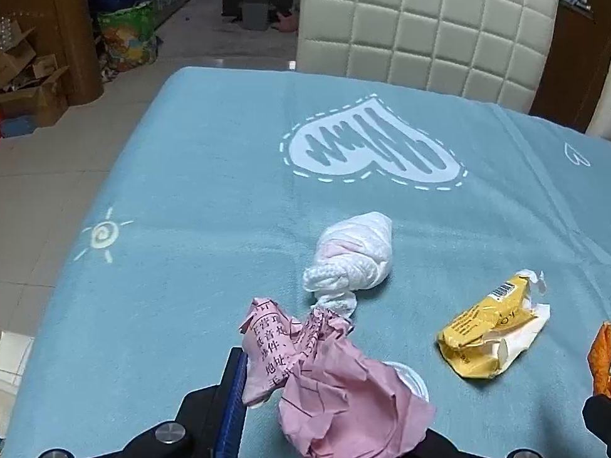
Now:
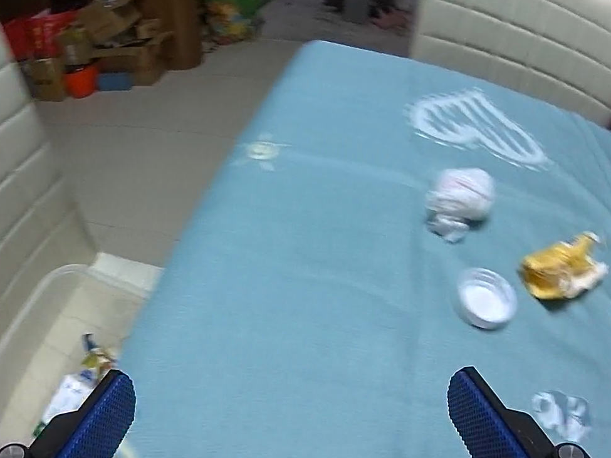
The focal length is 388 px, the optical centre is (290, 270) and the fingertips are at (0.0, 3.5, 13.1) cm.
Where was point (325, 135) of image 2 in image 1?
[176, 198]
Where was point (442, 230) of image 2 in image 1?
[324, 316]
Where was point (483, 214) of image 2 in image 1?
[378, 280]
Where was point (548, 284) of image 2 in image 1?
[476, 356]
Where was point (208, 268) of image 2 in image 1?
[47, 411]
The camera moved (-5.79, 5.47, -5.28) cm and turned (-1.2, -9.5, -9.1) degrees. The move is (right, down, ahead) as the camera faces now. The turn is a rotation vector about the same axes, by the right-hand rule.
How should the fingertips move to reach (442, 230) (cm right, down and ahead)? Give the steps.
Same point in image 1: (324, 316)
Lens distortion: small
Corrected for the turn = (324, 316) rotated by (1.2, 9.5, 9.1) degrees = (383, 319)
Disparity in y = 319 - 230 = 89 px
Pixels from centre = 319 - 270 = 49 px
Depth = (focal length · move down - pixels from centre · move ahead) / disparity = (388 · 5.47 - 49 · (-5.28)) / 89 = (2122.36 - (-258.72)) / 89 = 2381.08 / 89 = 26.8 cm
Right of the camera ≈ 11.0 cm
Down from the camera ≈ -2.9 cm
Offset = (right, down, depth) - fingertips = (11.0, -2.9, 26.8) - (0.0, 3.5, 13.1) = (11.0, -6.4, 13.7) cm
Would closing now pinch that exact spot? no
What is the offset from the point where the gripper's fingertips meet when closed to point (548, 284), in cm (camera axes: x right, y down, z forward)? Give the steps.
Same point in image 1: (476, 356)
Lens distortion: too large to triangulate
Estimated depth ≈ 23.5 cm
Right of the camera ≈ 18.5 cm
Down from the camera ≈ 1.0 cm
Offset = (right, down, depth) - fingertips = (18.5, 1.0, 23.5) - (0.0, 3.5, 13.1) = (18.5, -2.5, 10.4) cm
Would closing now pinch that exact spot? no
